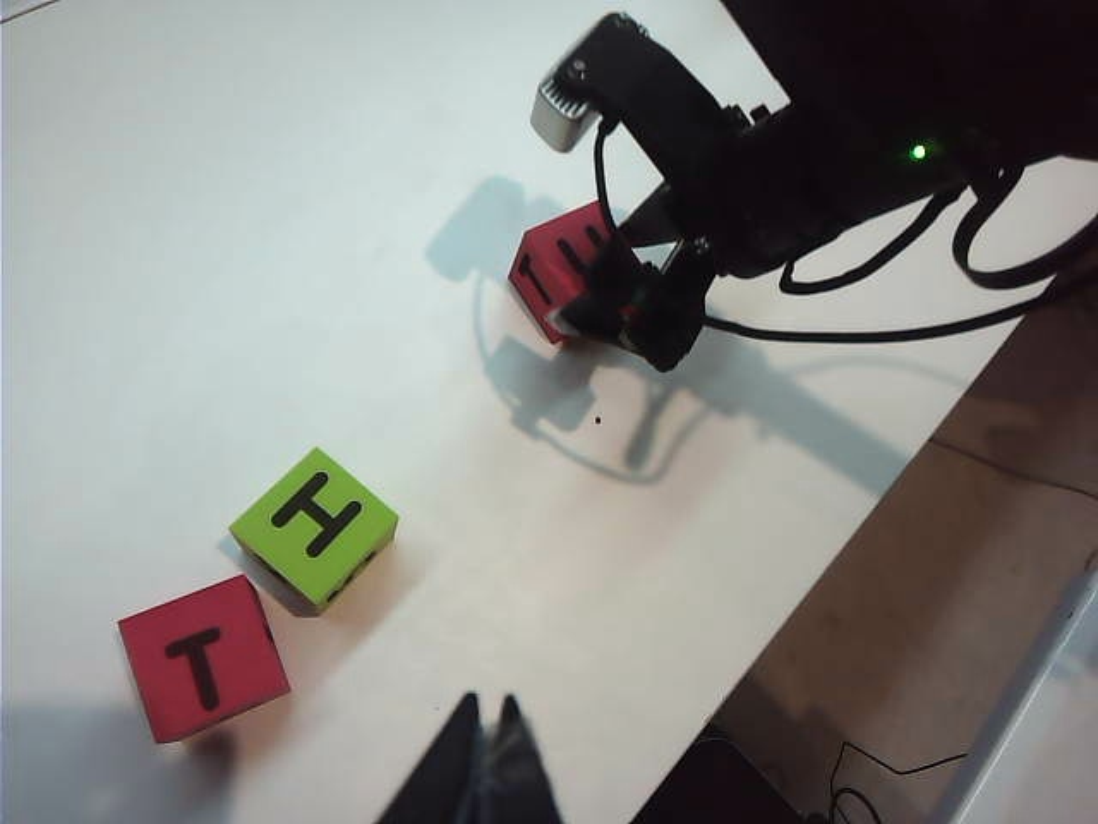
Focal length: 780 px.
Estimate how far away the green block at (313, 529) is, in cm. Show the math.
True size ≈ 5.2 cm
Opposite edges: (273, 571), (359, 482)
Apparent size = sqrt((359 - 273)^2 + (571 - 482)^2) = 124 px
Distance from the camera = focal length * true size / apparent size = 780 * 5.2 / 124 = 32.7 cm
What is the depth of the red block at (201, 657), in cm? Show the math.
True size ≈ 5.2 cm
Opposite edges: (179, 597), (224, 718)
Apparent size = sqrt((224 - 179)^2 + (718 - 597)^2) = 129 px
Distance from the camera = focal length * true size / apparent size = 780 * 5.2 / 129 = 31.4 cm
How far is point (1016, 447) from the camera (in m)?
1.465
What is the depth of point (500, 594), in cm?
40.3
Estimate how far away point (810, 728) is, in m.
1.181
